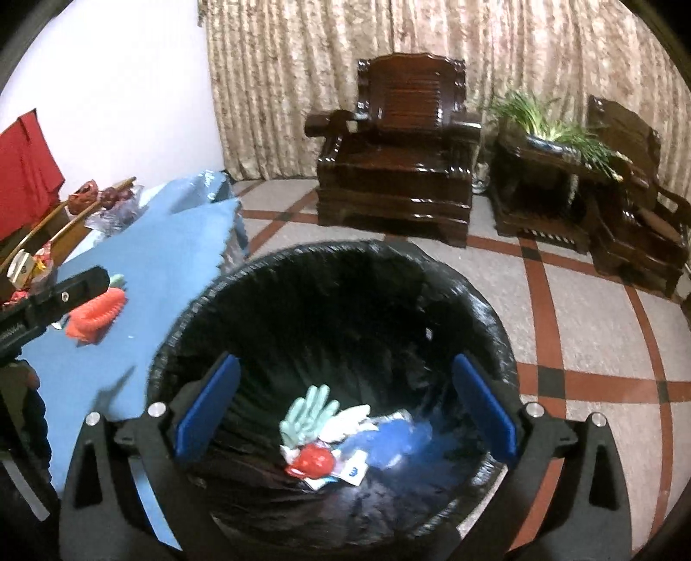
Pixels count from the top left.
In camera coordinates, the spot at pixel x=347, y=413 has a depth of 396 mm.
Looking at the spot at pixel x=373, y=262 and the spot at pixel x=492, y=263, the camera sits closer to the spot at pixel x=373, y=262.
The depth of the spot at pixel x=472, y=296 is 234 mm.
The segment joining the spot at pixel x=347, y=413 and the spot at pixel x=472, y=296 has a length of 283 mm.
The distance from the camera to the spot at pixel x=258, y=175 is 2315 mm.
As far as I can tell, the spot at pixel x=263, y=342 is 345 mm from the camera.
The straight-line distance between the spot at pixel x=258, y=175 and the spot at pixel x=492, y=263 is 2179 mm.
Measured from the camera, the spot at pixel x=150, y=321 is 300 mm away.
